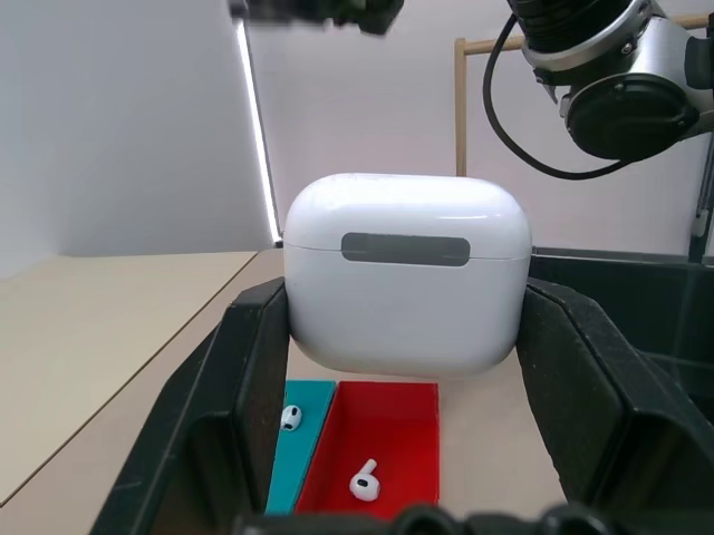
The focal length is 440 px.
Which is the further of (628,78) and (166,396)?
(628,78)

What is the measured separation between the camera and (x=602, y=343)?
0.225ft

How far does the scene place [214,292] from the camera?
2.023ft

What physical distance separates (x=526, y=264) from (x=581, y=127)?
22.7 centimetres

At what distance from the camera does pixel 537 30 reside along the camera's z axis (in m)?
0.248

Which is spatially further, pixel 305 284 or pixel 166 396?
pixel 305 284

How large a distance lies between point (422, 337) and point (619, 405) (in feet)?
0.124

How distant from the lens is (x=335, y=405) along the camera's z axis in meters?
0.310

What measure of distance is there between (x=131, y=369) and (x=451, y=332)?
0.447 meters

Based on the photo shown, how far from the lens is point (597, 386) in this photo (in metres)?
0.064

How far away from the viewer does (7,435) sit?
36.8 centimetres

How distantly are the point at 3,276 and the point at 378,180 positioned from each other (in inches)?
32.81

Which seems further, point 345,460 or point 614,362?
point 345,460

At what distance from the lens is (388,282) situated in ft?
0.290

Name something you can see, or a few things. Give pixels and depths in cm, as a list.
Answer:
- white case (404, 273): 8.7 cm

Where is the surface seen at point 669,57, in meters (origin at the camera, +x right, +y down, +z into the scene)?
(0.171, -0.117, 0.240)

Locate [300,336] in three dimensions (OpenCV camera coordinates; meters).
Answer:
(-0.013, 0.015, 0.096)

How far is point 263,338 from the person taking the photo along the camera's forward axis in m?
0.080
